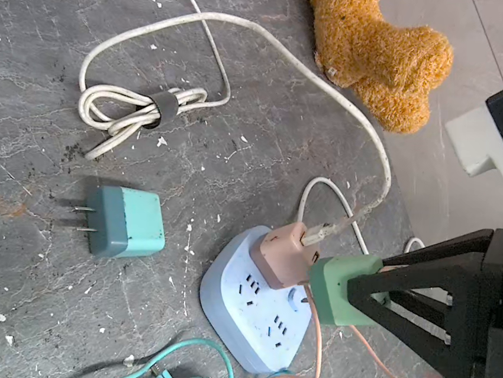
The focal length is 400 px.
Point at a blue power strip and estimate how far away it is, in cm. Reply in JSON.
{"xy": [258, 317], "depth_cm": 31.6}
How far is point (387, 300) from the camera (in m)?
0.246
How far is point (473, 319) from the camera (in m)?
0.194
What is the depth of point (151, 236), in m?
0.273
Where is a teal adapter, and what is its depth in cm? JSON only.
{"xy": [123, 211], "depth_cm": 26.1}
